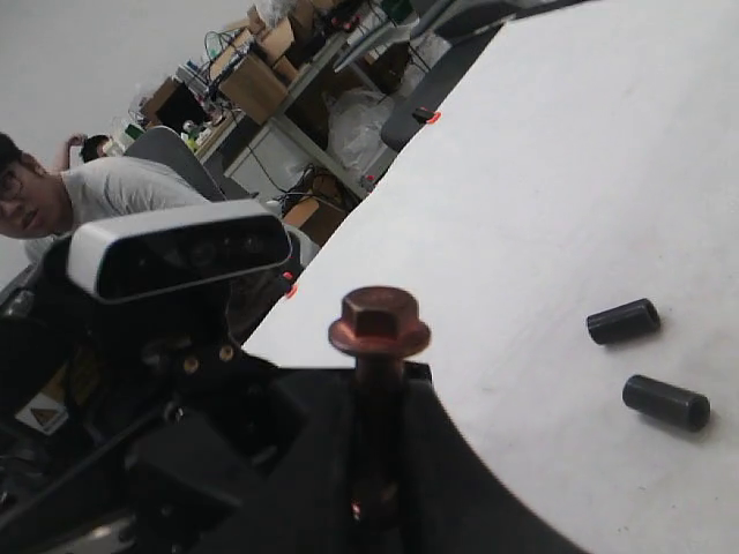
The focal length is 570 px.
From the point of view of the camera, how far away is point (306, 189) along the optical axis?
1.812m

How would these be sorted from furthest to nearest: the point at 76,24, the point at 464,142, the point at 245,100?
the point at 76,24 → the point at 245,100 → the point at 464,142

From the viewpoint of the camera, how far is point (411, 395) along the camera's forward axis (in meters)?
0.107

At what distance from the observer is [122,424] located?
0.576ft

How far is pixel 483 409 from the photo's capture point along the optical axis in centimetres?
35.7

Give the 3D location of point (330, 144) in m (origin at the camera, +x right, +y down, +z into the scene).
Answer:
(-0.172, -0.338, 1.807)

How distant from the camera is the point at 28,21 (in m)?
2.298

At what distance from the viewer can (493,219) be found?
48.6 centimetres

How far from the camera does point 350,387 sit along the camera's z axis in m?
0.109

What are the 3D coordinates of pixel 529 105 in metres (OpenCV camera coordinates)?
(0.145, -0.146, 0.572)

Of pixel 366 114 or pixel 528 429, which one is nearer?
pixel 528 429

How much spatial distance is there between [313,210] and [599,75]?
51.49 inches

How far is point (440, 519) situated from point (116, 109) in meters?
2.708

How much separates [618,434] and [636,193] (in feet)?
0.564

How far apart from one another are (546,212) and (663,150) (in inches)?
3.56

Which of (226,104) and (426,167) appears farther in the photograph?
(226,104)

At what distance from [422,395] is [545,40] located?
622 millimetres

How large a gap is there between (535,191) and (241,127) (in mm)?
1450

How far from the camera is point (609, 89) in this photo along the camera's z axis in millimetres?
487

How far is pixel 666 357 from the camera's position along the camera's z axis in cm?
29.1

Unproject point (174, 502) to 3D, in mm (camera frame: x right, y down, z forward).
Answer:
(-46, 55, 124)

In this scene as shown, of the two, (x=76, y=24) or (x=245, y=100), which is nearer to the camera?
(x=245, y=100)

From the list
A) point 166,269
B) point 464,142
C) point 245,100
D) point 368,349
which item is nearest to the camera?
point 368,349
